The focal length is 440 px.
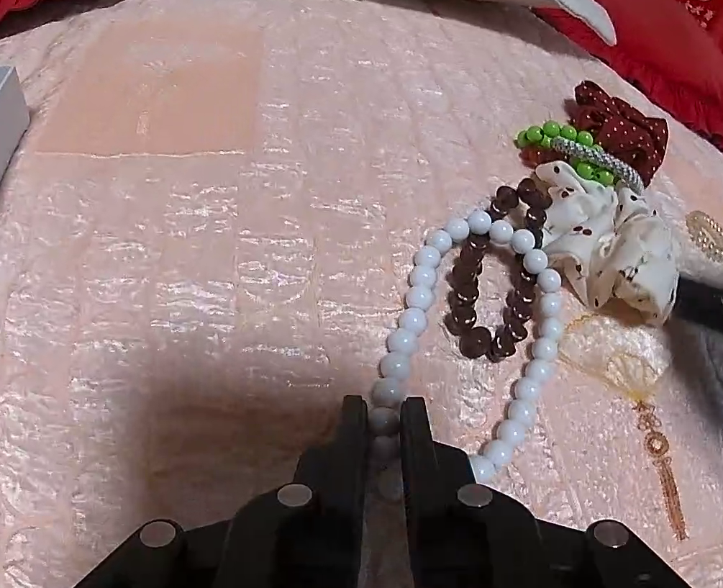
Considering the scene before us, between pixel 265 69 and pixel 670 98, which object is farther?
pixel 670 98

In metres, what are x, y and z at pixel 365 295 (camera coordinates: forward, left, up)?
(0.151, -0.001, 0.000)

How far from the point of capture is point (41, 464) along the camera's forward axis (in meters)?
0.10

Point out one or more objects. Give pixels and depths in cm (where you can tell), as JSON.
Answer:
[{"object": "pink bedspread", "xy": [156, 268], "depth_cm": 13.8}, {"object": "white bead necklace", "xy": [413, 312]}]

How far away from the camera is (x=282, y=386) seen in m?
0.13

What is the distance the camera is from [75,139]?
161 mm

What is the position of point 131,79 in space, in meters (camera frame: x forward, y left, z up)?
(0.189, 0.121, 0.112)

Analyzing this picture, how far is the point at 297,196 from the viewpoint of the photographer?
16.8 centimetres

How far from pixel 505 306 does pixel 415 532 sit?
0.11 meters

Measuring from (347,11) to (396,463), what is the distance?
11.79 inches

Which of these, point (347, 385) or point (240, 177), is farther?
point (240, 177)

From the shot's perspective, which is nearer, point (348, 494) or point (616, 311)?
point (348, 494)

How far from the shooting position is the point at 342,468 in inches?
3.35

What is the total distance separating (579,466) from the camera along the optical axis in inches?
5.19

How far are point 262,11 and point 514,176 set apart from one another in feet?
0.67

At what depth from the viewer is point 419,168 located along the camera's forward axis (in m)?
0.19

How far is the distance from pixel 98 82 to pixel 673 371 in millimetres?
319

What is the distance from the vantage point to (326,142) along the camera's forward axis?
189 millimetres
